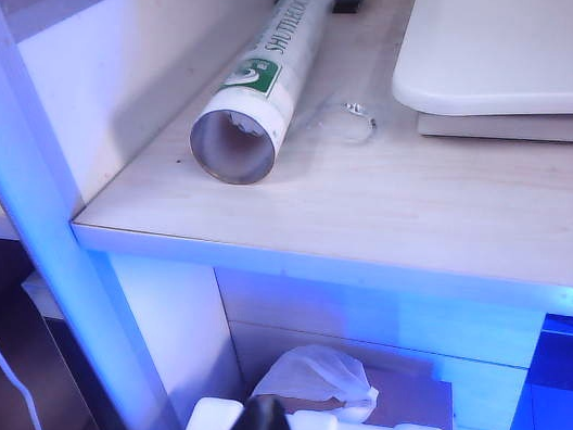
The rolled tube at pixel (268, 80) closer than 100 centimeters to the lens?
Yes
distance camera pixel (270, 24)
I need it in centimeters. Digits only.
52.1
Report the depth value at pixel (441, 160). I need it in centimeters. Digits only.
41.0
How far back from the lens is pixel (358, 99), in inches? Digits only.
20.3
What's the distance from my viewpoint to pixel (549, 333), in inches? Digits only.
41.8
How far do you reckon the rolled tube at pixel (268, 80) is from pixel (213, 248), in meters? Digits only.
0.153
